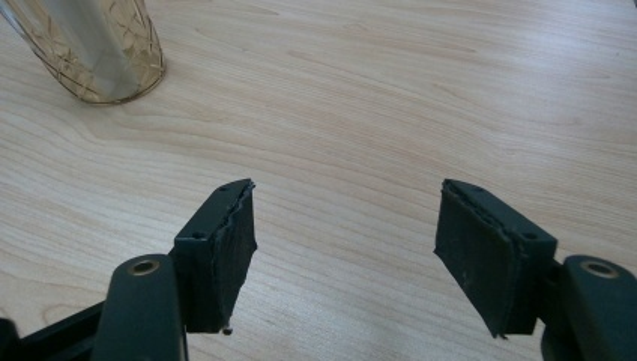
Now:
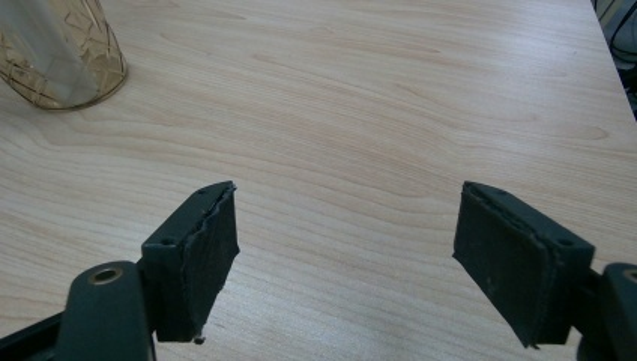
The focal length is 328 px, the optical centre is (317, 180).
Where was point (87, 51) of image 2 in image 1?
[132, 47]
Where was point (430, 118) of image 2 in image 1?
[469, 119]
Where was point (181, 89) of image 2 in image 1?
[219, 85]
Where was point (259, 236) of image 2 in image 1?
[304, 235]
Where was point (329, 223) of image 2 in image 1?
[373, 224]
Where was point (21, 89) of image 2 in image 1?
[68, 83]
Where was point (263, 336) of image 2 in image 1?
[313, 333]
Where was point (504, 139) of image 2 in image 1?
[545, 143]
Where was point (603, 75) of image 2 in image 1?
out of view
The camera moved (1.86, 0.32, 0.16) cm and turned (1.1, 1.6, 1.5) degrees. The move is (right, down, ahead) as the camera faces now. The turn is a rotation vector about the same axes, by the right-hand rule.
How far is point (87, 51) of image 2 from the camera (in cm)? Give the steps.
Same point in image 1: (132, 47)
Lens distortion: small
Corrected for the turn = (132, 47) rotated by (-1.1, -1.6, -1.5) degrees = (118, 57)
Parallax in x = 118 − 87 = 31 px
Pixels from centre = 118 − 317 = -199 px
Depth = (focal length × move right − pixels from centre × move ahead) ÷ parallax = (328 × 1.86 − (-199) × 0.16) ÷ 31 = (610.08 − (-31.84)) ÷ 31 = 641.92 ÷ 31 = 20.7 cm
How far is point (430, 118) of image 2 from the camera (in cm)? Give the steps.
Same point in image 1: (469, 119)
Lens distortion: small
Corrected for the turn = (469, 119) rotated by (-1.1, -1.6, -1.5) degrees = (456, 122)
Parallax in x = 456 − 430 = 26 px
Pixels from centre = 456 − 317 = 139 px
Depth = (focal length × move right − pixels from centre × move ahead) ÷ parallax = (328 × 1.86 − 139 × 0.16) ÷ 26 = (610.08 − 22.24) ÷ 26 = 587.84 ÷ 26 = 22.6 cm
